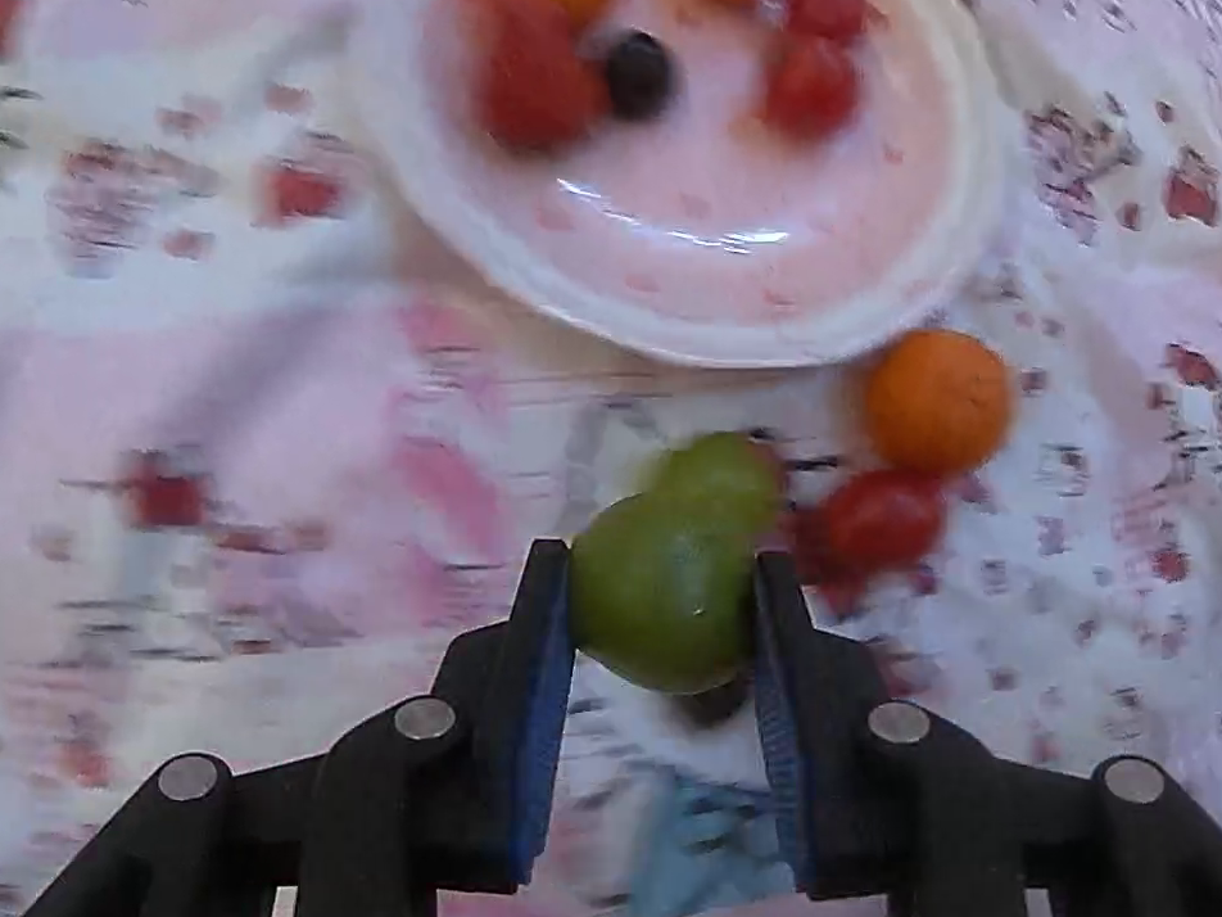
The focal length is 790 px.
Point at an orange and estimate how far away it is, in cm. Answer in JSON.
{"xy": [941, 407], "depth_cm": 19.8}
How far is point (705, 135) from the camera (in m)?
0.236
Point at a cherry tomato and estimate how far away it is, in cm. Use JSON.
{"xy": [813, 89], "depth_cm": 22.2}
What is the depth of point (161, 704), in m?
0.152
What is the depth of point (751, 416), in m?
0.214
